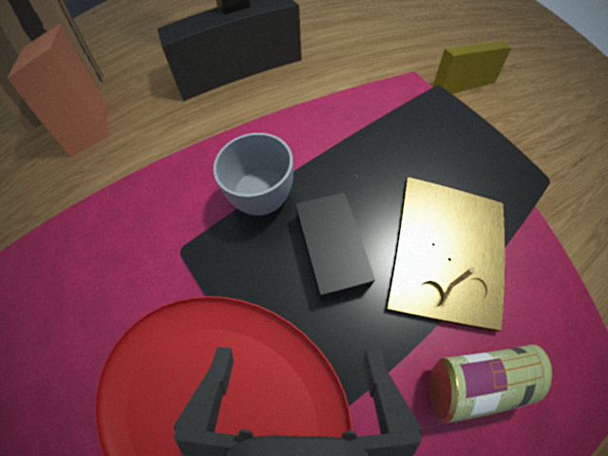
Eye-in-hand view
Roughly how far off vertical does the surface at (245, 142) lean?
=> 2°
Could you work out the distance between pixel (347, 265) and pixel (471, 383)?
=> 17.0 centimeters
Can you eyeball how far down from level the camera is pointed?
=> 64°
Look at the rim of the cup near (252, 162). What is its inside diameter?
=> 8.2 centimeters
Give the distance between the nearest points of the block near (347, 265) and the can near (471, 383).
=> 10.6 centimeters
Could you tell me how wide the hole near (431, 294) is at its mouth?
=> 3.2 centimeters
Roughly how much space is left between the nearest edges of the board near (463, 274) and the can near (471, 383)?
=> 2.7 centimeters
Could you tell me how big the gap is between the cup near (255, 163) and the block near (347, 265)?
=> 1.4 centimeters
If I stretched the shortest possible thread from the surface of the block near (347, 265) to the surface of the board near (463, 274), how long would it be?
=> 2.2 centimeters
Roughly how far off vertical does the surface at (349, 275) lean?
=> 90°
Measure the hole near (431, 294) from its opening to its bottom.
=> 0.8 centimeters
